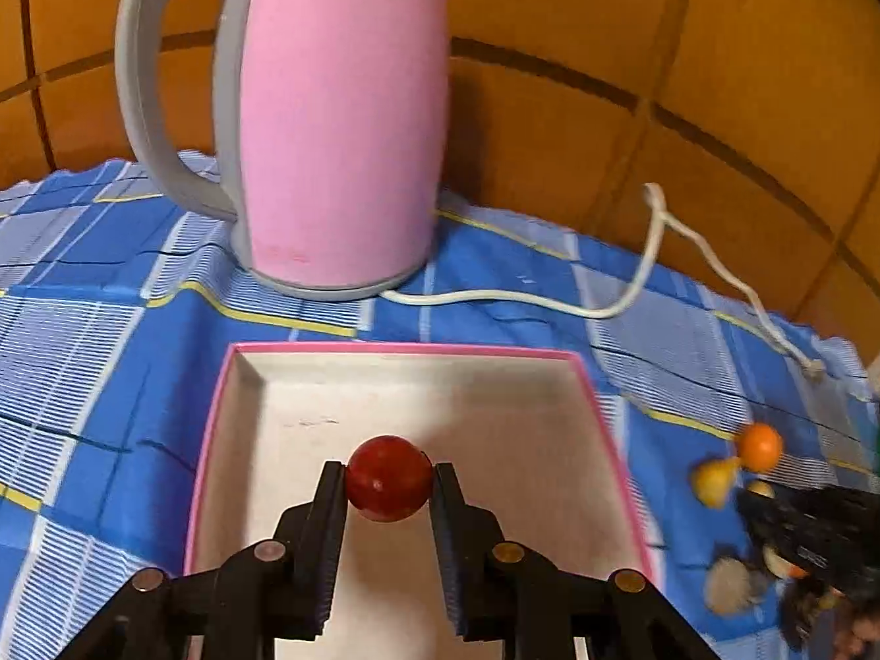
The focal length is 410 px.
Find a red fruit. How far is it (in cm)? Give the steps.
Position in the image: (387, 477)
Edges: (389, 435), (389, 522)
Apparent span = 522 − 435 = 87 px
Physical span ≈ 2.5 cm
Depth = focal length × physical span ÷ apparent span = 410 × 2.5 ÷ 87 = 11.8 cm
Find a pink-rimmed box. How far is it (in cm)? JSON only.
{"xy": [543, 435], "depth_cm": 20.7}
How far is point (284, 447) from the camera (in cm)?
18.9
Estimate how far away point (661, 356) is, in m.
0.27
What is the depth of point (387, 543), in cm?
16.5
